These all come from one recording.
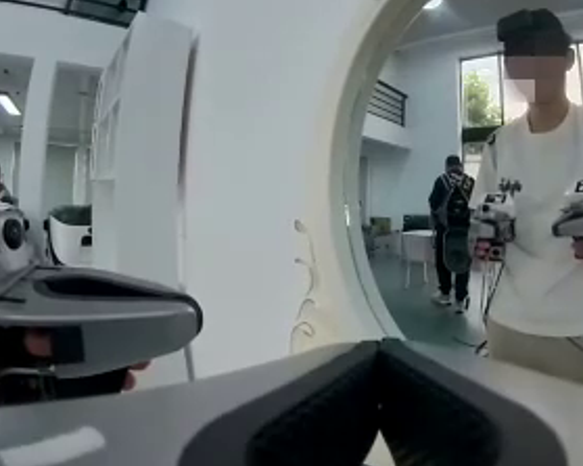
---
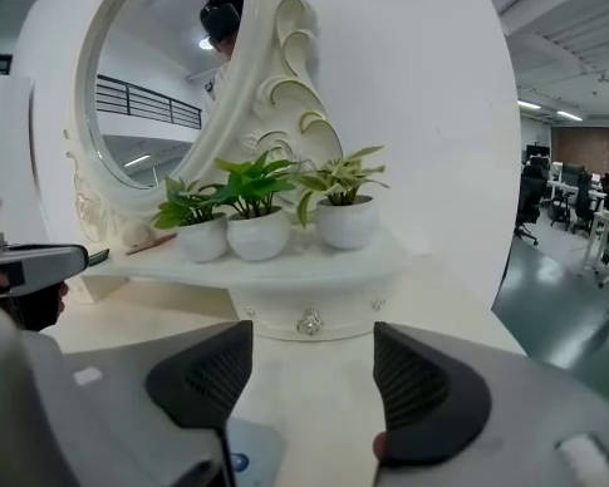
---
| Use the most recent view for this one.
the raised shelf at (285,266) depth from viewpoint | 17 cm |
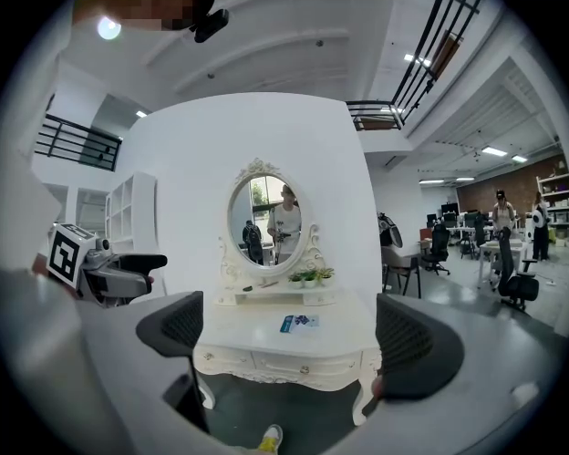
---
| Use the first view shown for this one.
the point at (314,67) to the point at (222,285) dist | 66 cm |
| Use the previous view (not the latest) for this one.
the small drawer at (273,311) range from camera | 18 cm |
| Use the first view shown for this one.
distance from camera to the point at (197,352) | 128 cm |
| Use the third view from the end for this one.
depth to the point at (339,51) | 42 cm |
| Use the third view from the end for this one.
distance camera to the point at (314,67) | 54 cm |
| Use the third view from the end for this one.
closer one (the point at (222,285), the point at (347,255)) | The point at (347,255) |
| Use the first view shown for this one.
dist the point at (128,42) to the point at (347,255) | 130 cm |
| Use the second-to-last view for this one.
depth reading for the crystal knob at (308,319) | 18 cm |
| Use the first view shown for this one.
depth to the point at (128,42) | 115 cm |
